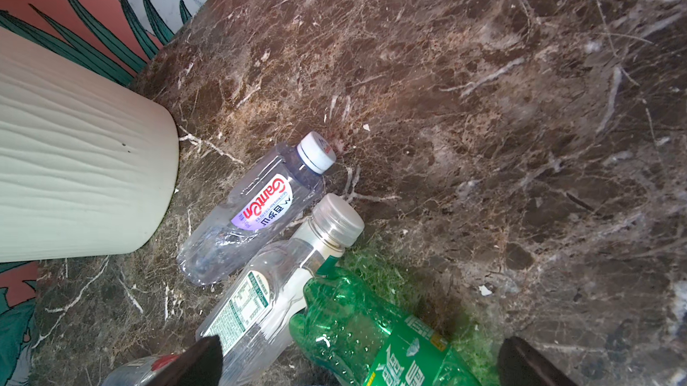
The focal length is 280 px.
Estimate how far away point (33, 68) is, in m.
0.276
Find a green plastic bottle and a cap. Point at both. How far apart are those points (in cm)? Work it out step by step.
Green plastic bottle: at (404, 375), depth ~ 15.2 cm
Cap: at (316, 153), depth ~ 23.0 cm
Offset across the image ~ 13.7 cm
Depth offset = 23.0 - 15.2 = 7.8 cm
Total distance = sqrt(offset across the image**2 + depth offset**2) = sqrt(13.7**2 + 7.8**2) = 15.8 cm
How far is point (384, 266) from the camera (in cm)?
22.8
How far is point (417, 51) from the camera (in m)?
0.246
